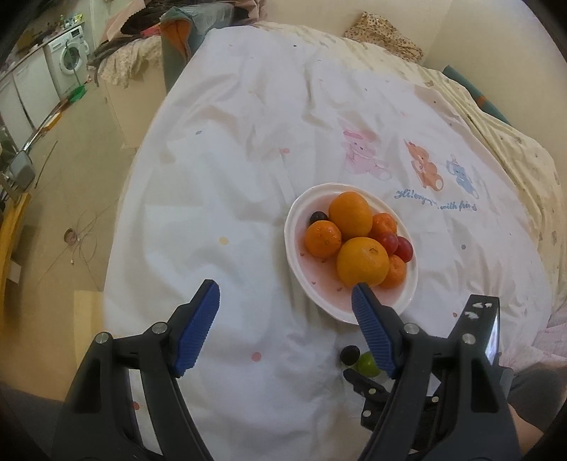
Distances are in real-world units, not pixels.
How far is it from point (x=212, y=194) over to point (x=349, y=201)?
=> Close to 165 mm.
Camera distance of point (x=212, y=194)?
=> Depth: 250 mm.
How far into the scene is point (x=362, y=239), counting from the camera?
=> Roughly 236 mm.
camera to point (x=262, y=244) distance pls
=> It's about 245 mm away.
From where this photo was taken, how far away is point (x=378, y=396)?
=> Roughly 137 mm.
